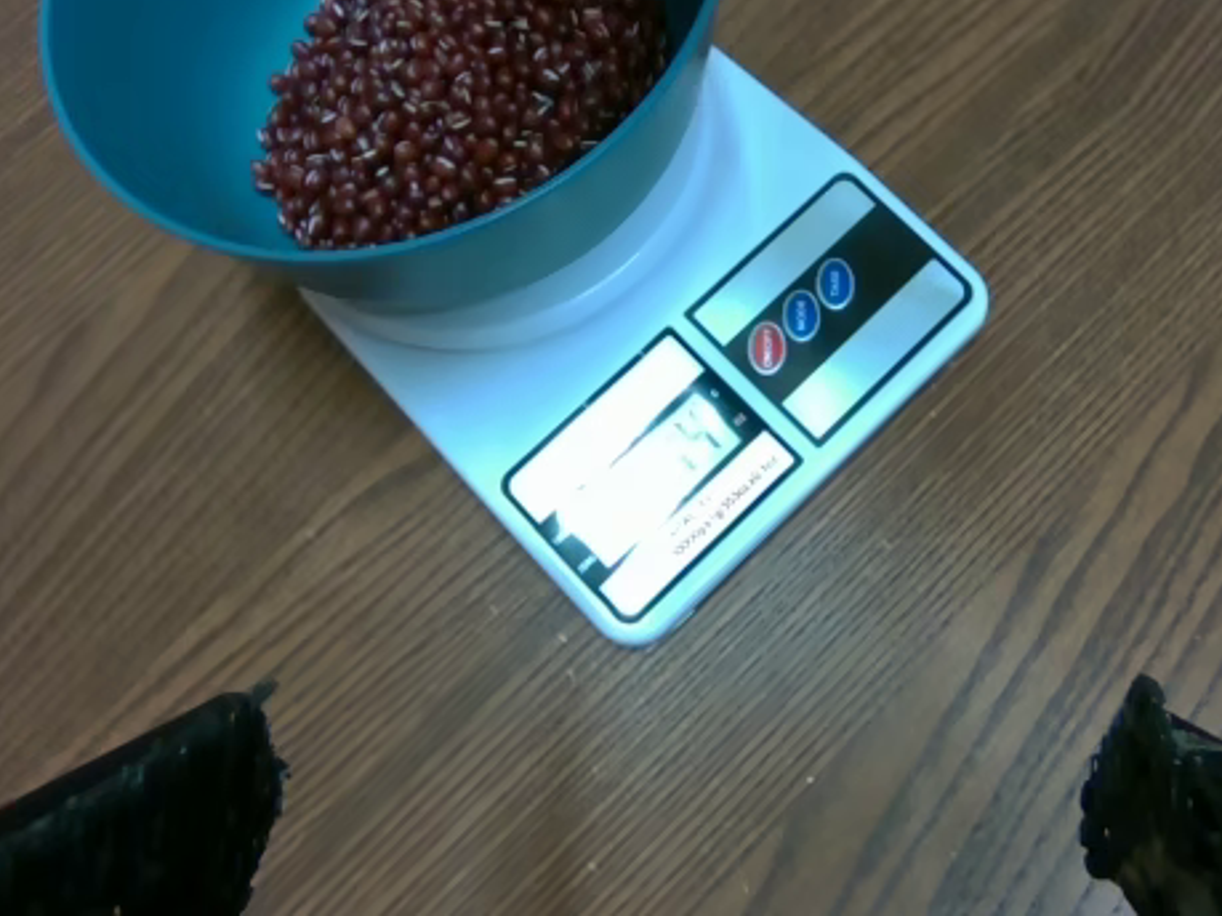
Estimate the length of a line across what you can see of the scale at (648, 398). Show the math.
Physical size ≈ 15.2 cm
Edge pixels: (466, 482), (840, 146)
Size in pixels = √((840 − 466)² + (482 − 146)²) = 503 px
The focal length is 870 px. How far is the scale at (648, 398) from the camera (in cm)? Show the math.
Depth = focal length × physical size ÷ size in pixels = 870 × 15.2 ÷ 503 = 26.3 cm
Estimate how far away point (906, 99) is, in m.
0.294
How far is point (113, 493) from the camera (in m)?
0.279
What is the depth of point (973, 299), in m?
0.255
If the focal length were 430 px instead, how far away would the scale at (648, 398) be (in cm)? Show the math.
Depth = focal length × physical size ÷ size in pixels = 430 × 15.2 ÷ 503 = 13.0 cm
